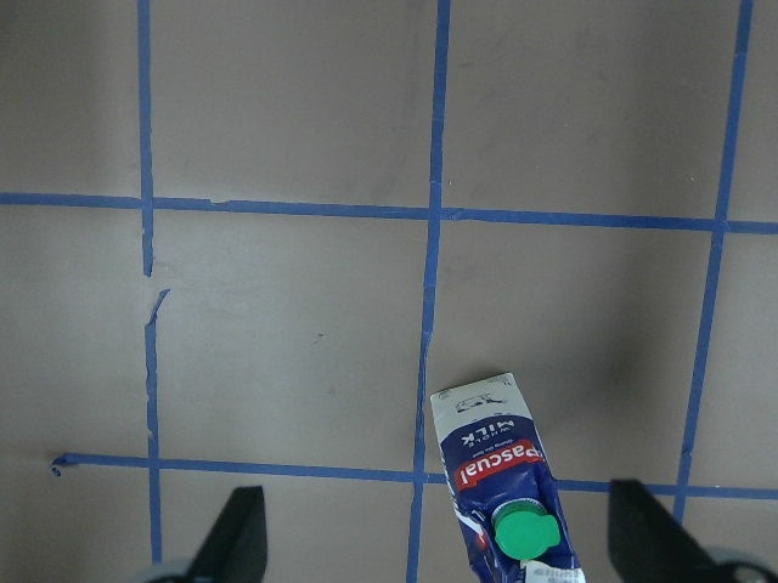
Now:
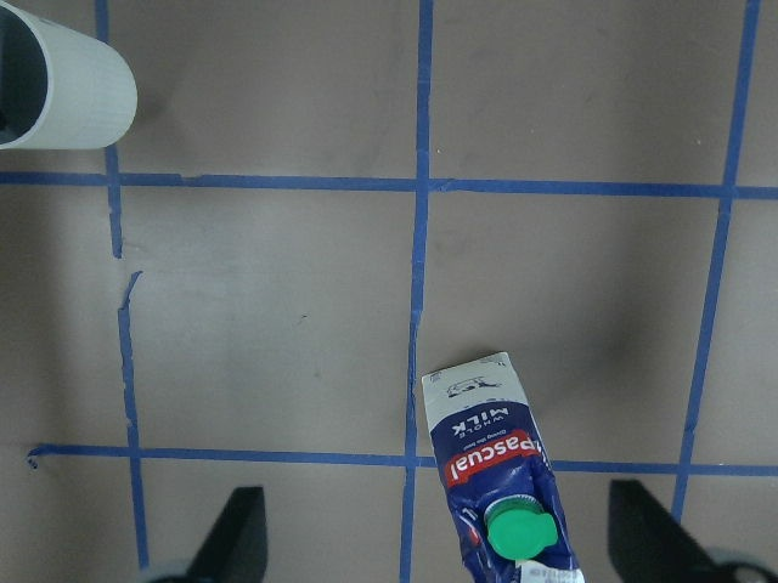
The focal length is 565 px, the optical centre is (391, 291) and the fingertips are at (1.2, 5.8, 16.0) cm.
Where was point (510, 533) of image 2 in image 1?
[516, 533]
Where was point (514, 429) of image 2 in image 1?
[520, 438]
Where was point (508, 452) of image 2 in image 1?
[514, 459]
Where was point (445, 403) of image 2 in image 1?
[454, 418]
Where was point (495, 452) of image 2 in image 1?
[502, 459]
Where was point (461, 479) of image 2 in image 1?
[470, 483]
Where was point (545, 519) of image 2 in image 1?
[548, 520]
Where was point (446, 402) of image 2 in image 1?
[455, 417]
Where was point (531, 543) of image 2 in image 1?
[536, 543]
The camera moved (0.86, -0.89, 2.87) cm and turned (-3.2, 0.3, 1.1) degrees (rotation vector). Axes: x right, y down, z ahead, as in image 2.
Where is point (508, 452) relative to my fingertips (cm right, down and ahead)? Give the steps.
In image 1: (514, 459)
Lens distortion: small
Corrected for the turn = (514, 459) rotated by (3.2, -0.3, -1.1) degrees = (512, 423)
Disparity in y = 423 - 452 = -29 px
Pixels from centre = 423 - 291 = 132 px
Depth = (focal length * move down - pixels from centre * move ahead) / disparity = (565 * (-0.89) - 132 * 2.87) / (-29) = (-502.85 - 378.84) / (-29) = -881.69 / (-29) = 30.4 cm
Right of the camera = (x - centre x) * depth / focal length = (508 - 391) * 30.4 / 565 = 6.3 cm
Down from the camera = (y - centre y) * depth / focal length = (452 - 291) * 30.4 / 565 = 8.7 cm
Offset = (right, down, depth) - fingertips = (6.3, 8.7, 30.4) - (1.2, 5.8, 16.0) = (5.1, 2.9, 14.4) cm
Would closing now pinch that exact spot? no
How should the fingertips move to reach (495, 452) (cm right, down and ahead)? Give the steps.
In image 1: (502, 459)
Lens distortion: small
Corrected for the turn = (502, 459) rotated by (3.2, -0.3, -1.1) degrees = (500, 423)
Disparity in y = 423 - 452 = -29 px
Pixels from centre = 423 - 291 = 132 px
Depth = (focal length * move down - pixels from centre * move ahead) / disparity = (565 * (-0.89) - 132 * 2.87) / (-29) = (-502.85 - 378.84) / (-29) = -881.69 / (-29) = 30.4 cm
Right of the camera = (x - centre x) * depth / focal length = (495 - 391) * 30.4 / 565 = 5.6 cm
Down from the camera = (y - centre y) * depth / focal length = (452 - 291) * 30.4 / 565 = 8.7 cm
Offset = (right, down, depth) - fingertips = (5.6, 8.7, 30.4) - (1.2, 5.8, 16.0) = (4.4, 2.9, 14.4) cm
Would closing now pinch that exact spot? no
